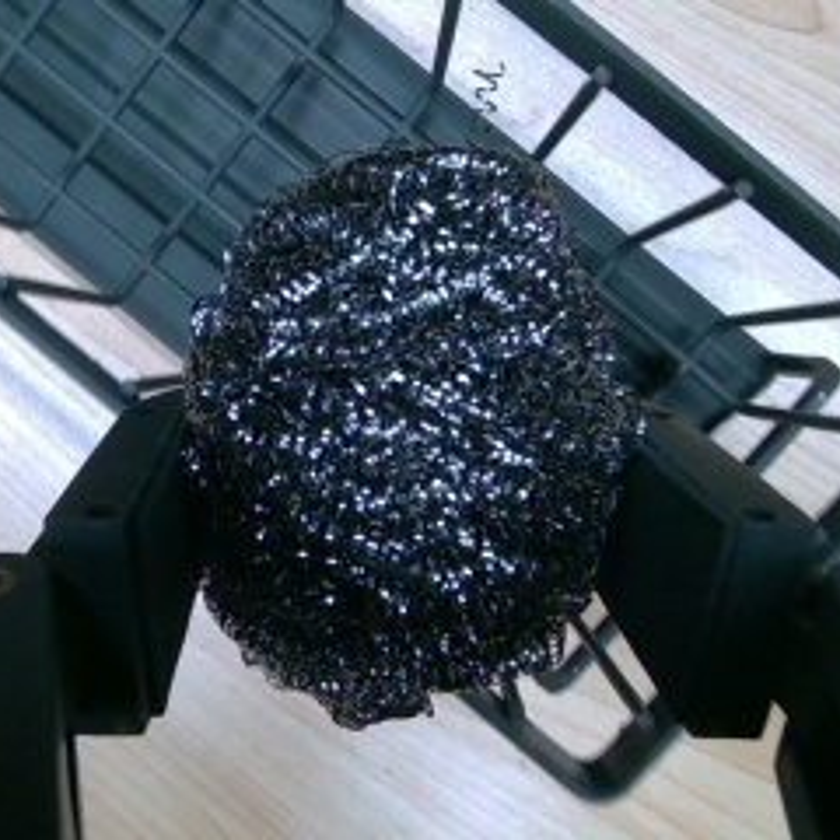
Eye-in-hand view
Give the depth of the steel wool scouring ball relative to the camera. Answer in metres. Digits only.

0.070

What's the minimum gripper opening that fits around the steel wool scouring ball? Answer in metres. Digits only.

0.043

